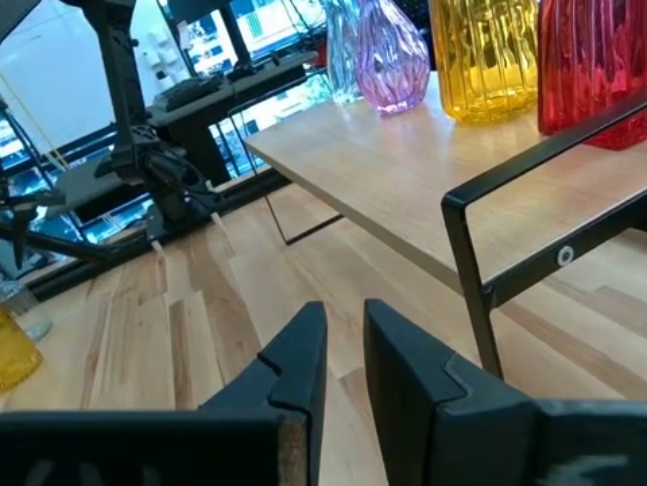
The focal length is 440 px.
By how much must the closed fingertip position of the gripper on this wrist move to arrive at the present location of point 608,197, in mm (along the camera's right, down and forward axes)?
(102, -36, 59)

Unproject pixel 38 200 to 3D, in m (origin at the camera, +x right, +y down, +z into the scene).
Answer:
(-0.358, -0.053, 0.526)

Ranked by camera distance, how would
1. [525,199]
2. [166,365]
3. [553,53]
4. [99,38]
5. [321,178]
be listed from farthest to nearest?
[99,38] → [166,365] → [321,178] → [553,53] → [525,199]

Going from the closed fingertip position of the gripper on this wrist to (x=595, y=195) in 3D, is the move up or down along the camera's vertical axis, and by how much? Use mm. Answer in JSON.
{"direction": "up", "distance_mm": 37}

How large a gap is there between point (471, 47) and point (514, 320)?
0.639 feet

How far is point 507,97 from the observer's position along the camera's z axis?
0.264 meters

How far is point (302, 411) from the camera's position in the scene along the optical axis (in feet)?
0.190

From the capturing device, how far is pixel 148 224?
0.745 meters

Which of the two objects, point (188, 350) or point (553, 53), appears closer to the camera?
point (553, 53)

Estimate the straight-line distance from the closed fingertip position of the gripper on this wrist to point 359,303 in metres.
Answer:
0.307

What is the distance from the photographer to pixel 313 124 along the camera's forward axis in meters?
0.432

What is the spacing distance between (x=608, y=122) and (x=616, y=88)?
0.228ft

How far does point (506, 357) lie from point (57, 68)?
3386 mm

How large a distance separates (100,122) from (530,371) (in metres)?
3.345

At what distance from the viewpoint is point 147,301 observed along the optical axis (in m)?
0.560

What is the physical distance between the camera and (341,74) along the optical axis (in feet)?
1.471

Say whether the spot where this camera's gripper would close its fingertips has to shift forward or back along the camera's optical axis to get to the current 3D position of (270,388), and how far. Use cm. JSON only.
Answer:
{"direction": "back", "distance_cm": 4.6}

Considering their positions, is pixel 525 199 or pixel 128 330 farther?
pixel 128 330

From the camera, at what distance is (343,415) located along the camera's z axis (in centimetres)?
30.7

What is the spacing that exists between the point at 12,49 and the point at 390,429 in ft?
11.665

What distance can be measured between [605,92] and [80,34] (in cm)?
338.8

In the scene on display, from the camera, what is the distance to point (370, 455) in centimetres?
27.4

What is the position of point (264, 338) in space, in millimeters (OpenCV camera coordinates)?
(-56, 90, 412)

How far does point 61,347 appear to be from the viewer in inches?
20.85

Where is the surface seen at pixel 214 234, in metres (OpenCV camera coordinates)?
(-0.173, -0.014, 0.686)

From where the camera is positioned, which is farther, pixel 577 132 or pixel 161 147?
pixel 161 147

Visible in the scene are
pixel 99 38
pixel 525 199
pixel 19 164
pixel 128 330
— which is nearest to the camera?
pixel 525 199
